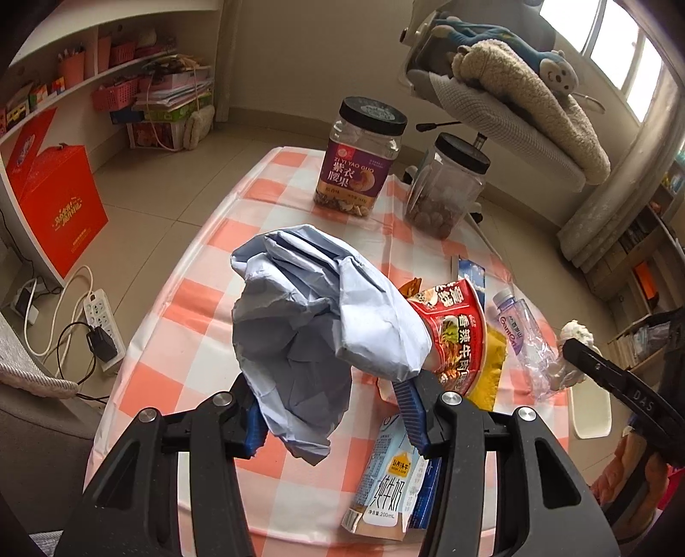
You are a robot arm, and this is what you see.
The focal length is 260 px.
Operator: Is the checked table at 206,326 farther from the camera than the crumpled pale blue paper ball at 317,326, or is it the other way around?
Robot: the checked table
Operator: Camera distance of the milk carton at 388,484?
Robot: 17.3 cm
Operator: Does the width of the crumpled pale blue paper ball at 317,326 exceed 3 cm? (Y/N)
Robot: Y
